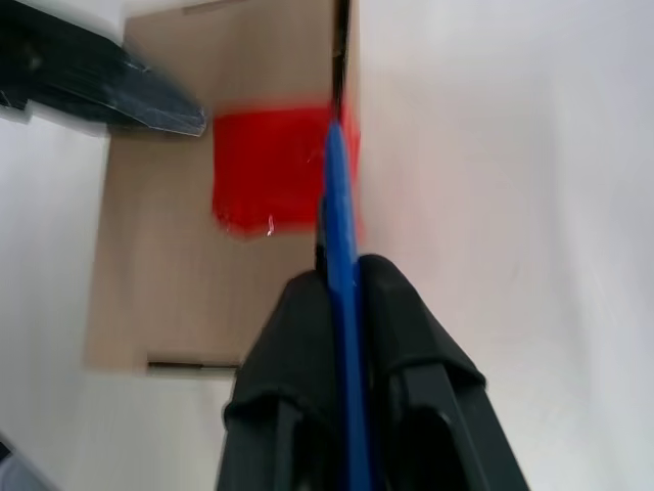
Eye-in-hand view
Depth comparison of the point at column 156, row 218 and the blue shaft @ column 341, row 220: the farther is the point at column 156, row 218.
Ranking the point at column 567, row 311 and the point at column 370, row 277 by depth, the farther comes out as the point at column 567, row 311.
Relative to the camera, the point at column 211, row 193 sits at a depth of 5.1 inches.
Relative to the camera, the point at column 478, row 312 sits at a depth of 6.6 inches.
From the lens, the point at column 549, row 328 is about 6.3 inches away.
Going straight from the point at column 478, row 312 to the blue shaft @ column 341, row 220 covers 4.2 inches.
